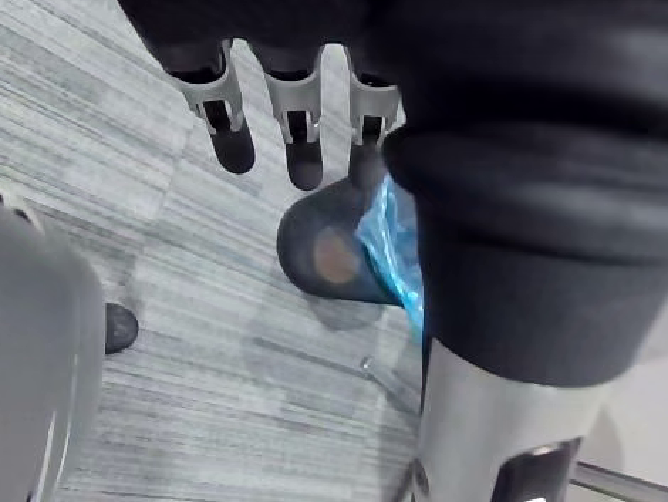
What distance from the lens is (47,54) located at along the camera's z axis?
0.54 m

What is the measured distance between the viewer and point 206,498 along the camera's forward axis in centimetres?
62.7

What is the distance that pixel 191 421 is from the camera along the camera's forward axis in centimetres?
61.8

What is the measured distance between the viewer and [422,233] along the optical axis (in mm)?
70

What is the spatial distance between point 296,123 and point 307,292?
56.8cm

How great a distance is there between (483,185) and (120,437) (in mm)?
631

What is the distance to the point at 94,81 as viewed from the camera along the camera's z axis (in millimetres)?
560

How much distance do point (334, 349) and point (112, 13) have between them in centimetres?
57.2

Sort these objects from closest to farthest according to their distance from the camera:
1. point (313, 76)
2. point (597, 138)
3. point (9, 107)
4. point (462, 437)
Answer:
point (597, 138) → point (462, 437) → point (313, 76) → point (9, 107)

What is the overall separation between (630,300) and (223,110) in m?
0.14

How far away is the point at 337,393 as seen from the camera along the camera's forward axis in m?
0.75

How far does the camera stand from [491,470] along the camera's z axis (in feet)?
0.24

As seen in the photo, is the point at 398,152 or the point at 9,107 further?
the point at 9,107

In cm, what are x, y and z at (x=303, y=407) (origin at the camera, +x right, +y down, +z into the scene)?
(-4.7, 25.4, 71.5)

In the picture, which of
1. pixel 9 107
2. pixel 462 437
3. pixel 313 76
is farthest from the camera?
pixel 9 107

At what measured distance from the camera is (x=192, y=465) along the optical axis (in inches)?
24.27

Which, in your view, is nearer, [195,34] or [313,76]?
[195,34]

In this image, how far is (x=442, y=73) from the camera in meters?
0.06

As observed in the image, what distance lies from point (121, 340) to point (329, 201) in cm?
32.1

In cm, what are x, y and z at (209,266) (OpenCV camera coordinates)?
(-17.3, 2.2, 63.5)

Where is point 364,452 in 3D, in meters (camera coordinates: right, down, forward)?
(0.057, 0.364, 0.782)

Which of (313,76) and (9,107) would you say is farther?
(9,107)

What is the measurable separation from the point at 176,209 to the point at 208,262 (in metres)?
0.08
